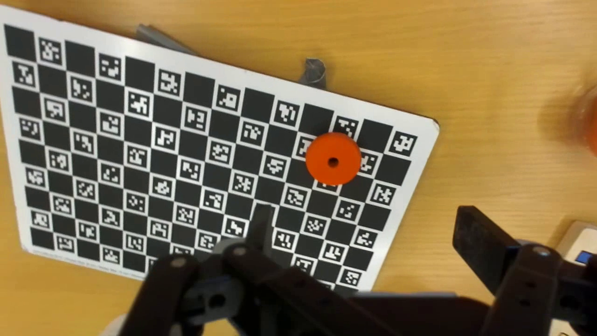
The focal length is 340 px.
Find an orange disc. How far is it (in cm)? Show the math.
Position in the image: (332, 157)
Edge pixels: (305, 158), (361, 158)
Span in pixels = 361 − 305 = 56 px
True span ≈ 3.7 cm
Depth = focal length × true span ÷ span in pixels = 340 × 3.7 ÷ 56 = 22.5 cm
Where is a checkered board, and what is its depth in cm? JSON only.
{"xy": [160, 136], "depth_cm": 24.4}
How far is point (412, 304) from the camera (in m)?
0.093
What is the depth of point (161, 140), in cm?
24.5
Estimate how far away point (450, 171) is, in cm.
25.3
